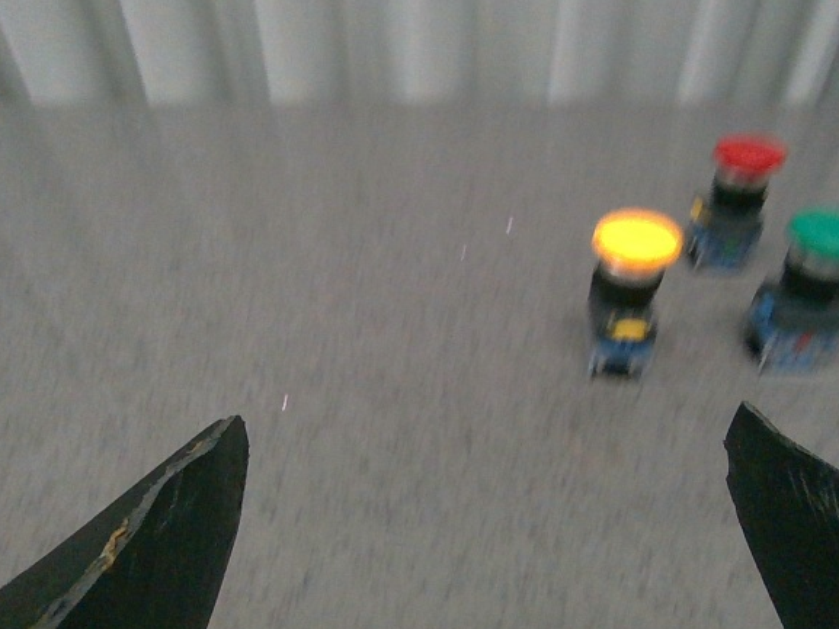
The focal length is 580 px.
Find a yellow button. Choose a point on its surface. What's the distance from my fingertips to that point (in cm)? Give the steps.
Where the fingertips would meet: at (475, 430), depth ≈ 10.2 cm
Yellow button: at (636, 240), depth ≈ 25.8 cm
Forward = object depth - fingertip depth = 25.8 - 10.2 = 15.6 cm
Right of the fingertips ≈ 8.5 cm
Down from the fingertips ≈ -5.1 cm
Straight-line distance = √(forward² + right² + down²) = √(15.6² + 8.5² + (-5.1)²) = 18.5 cm
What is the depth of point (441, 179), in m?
0.478
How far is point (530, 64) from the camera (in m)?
0.629
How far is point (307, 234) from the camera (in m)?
0.413
